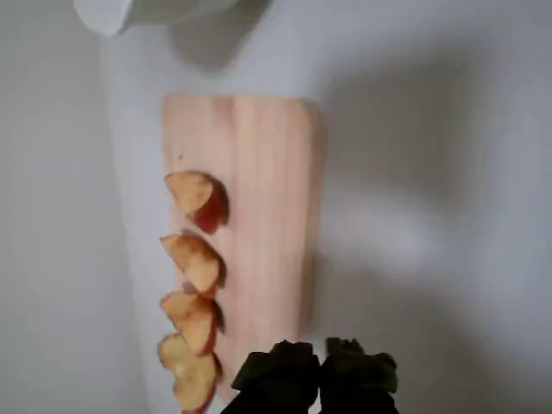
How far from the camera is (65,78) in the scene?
0.830ft

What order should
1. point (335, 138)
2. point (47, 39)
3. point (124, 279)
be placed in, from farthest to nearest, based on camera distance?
point (124, 279)
point (47, 39)
point (335, 138)

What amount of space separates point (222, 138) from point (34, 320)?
0.303 meters

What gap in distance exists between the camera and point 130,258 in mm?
335

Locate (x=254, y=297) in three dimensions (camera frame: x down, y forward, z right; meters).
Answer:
(0.033, 0.139, 0.001)

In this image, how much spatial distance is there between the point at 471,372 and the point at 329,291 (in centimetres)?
4.7

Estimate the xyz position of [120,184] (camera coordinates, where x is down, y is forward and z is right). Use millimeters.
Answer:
(-42, 294, -129)

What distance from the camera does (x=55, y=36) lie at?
0.240 metres

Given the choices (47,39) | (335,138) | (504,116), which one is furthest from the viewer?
(47,39)

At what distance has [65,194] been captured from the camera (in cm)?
28.3

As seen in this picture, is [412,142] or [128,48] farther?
[128,48]

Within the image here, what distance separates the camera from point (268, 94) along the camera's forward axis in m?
0.112

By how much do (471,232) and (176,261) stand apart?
0.124 meters

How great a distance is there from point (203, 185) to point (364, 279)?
7.3 centimetres

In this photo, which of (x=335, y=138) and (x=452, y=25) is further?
(x=335, y=138)

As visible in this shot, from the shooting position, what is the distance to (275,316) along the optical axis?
131 mm

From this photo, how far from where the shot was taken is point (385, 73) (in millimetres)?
81

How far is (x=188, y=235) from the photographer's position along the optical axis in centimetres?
18.2

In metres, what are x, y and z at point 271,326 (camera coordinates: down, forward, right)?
(0.045, 0.135, 0.009)

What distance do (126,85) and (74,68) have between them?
73 millimetres

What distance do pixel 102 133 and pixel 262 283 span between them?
0.234m

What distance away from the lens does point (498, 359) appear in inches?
3.04

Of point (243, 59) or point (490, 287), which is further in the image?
point (243, 59)
